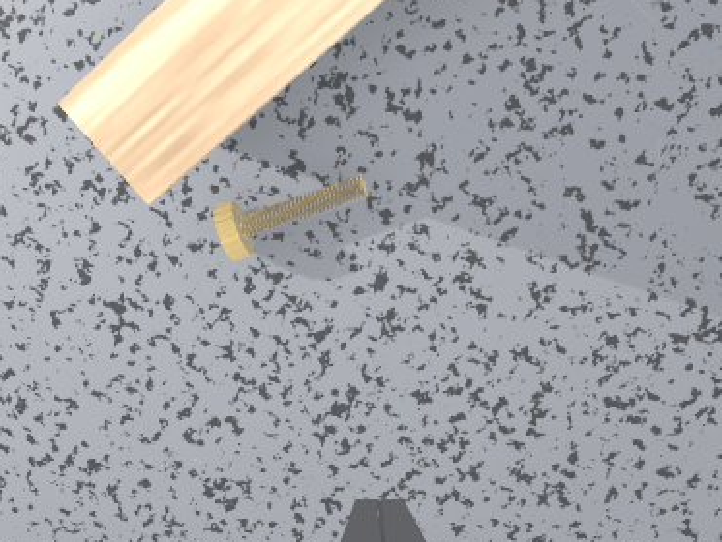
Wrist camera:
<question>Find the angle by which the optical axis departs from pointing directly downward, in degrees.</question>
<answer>17 degrees.</answer>
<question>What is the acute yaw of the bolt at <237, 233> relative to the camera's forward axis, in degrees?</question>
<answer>66 degrees.</answer>
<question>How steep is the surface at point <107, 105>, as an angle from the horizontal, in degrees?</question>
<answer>0 degrees.</answer>
